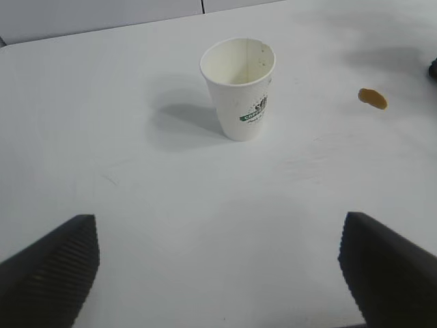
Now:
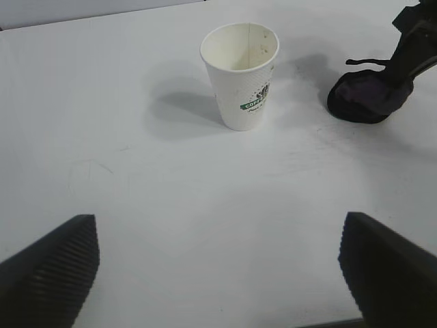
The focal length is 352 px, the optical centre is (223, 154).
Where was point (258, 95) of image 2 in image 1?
[257, 107]
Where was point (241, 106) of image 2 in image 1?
[240, 118]
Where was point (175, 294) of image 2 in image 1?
[179, 304]
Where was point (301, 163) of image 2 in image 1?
[300, 172]
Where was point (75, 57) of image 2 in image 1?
[78, 71]
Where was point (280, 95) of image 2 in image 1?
[279, 105]
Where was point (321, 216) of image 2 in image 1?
[321, 224]
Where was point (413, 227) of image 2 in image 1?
[411, 234]
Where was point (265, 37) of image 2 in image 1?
[262, 51]
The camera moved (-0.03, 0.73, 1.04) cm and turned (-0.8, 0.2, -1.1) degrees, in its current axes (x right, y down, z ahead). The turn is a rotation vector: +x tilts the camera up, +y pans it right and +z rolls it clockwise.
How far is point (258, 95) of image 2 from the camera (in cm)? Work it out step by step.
In image 1: (257, 107)
Lens distortion: small
Corrected for the turn = (257, 107) rotated by (0.8, -0.2, 1.1) degrees = (257, 103)
Disparity in y = 103 - 95 = 8 px, too small to triangulate
Depth ≈ 41.9 cm
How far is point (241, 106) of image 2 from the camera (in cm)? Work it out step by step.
In image 1: (240, 118)
Lens distortion: small
Corrected for the turn = (240, 118) rotated by (0.8, -0.2, 1.1) degrees = (240, 113)
Disparity in y = 113 - 106 = 7 px, too small to triangulate
Depth ≈ 43.0 cm
